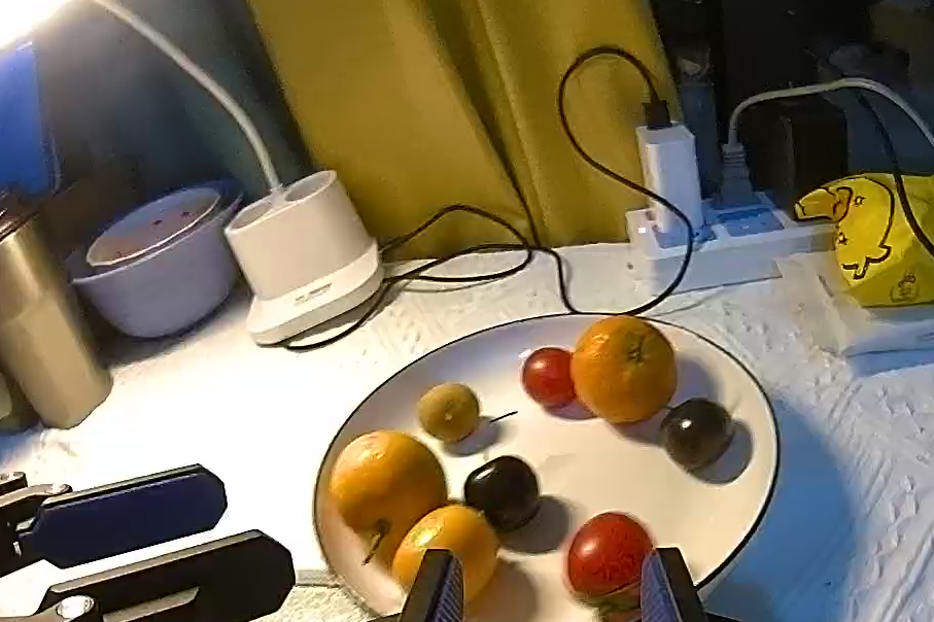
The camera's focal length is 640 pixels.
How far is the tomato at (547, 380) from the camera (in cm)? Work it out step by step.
Actual size ~ 2.8 cm
Edges: (543, 347), (551, 409)
Size in the image = sqrt((551 - 543)**2 + (409 - 347)**2) = 63 px
Distance from the camera = focal length * actual size / size in the image = 640 * 2.8 / 63 = 28.4 cm
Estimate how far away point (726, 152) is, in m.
0.352
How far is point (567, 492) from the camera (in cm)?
24.8
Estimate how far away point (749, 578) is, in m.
0.206
